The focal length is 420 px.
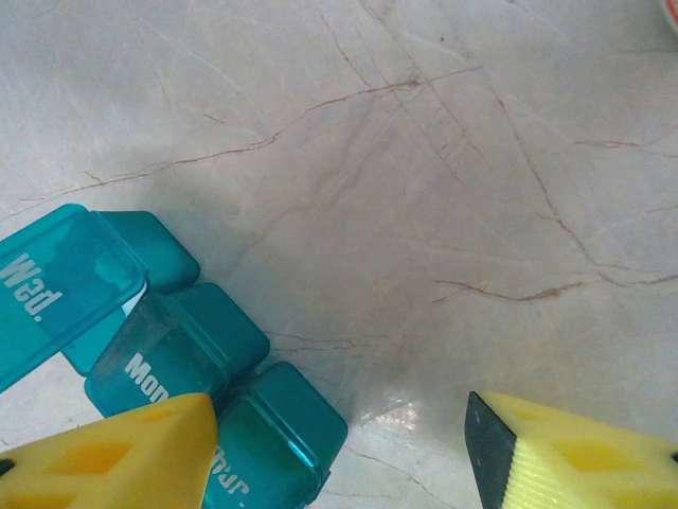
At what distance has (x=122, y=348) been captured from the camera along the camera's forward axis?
0.324 feet

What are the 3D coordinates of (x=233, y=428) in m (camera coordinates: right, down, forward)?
(-0.022, 0.038, 0.090)

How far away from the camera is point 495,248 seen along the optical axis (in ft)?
0.29

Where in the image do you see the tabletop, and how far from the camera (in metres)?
(445,159), 0.091 metres

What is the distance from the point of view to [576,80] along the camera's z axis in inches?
3.17

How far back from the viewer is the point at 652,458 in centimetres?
6.3

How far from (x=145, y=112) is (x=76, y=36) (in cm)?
3.4

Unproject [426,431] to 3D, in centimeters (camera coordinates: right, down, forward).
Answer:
(2.2, 4.2, 10.1)

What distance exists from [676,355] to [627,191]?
3.4cm

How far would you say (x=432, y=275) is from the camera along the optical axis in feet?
0.31

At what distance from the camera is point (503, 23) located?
84 millimetres

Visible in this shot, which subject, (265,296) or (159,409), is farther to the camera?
(265,296)

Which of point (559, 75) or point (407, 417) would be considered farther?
point (407, 417)

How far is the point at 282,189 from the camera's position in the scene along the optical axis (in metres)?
0.10

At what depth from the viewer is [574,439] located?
68 mm

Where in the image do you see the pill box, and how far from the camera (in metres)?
(175, 355), 0.095 metres

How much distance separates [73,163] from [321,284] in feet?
0.29

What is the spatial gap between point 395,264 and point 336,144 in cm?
3.2
